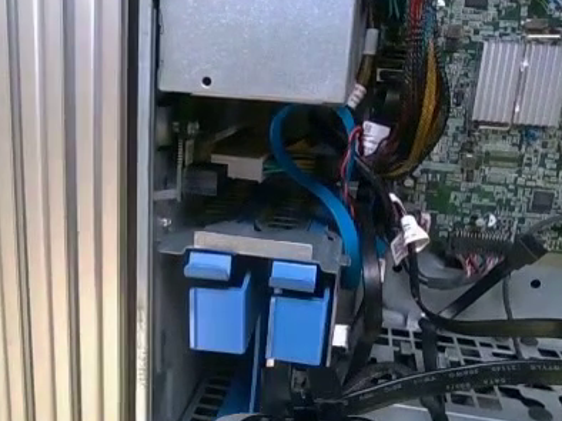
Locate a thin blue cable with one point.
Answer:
[294, 167]

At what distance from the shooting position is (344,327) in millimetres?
257

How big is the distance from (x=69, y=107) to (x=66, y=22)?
5.4cm

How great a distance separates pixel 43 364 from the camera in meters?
0.42

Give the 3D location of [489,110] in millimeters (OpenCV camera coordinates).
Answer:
(110, -53, 304)

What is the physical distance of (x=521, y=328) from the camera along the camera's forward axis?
326mm

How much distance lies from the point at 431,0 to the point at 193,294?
153 millimetres

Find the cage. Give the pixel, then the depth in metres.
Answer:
[169, 243], 0.214 metres

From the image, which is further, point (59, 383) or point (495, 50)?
point (59, 383)

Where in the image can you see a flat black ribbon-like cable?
[508,368]

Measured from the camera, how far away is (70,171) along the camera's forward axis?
1.240 ft

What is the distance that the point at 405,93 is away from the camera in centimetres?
24.6

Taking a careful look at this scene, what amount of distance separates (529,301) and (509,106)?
12.3 centimetres

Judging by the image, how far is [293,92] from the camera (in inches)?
7.11

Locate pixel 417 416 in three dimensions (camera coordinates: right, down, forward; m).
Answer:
(0.066, 0.099, 0.275)

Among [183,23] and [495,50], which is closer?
[183,23]

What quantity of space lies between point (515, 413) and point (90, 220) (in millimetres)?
282

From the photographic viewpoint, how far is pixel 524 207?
1.054ft

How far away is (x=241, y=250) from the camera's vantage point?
8.12 inches

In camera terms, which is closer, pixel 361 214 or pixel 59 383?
pixel 361 214
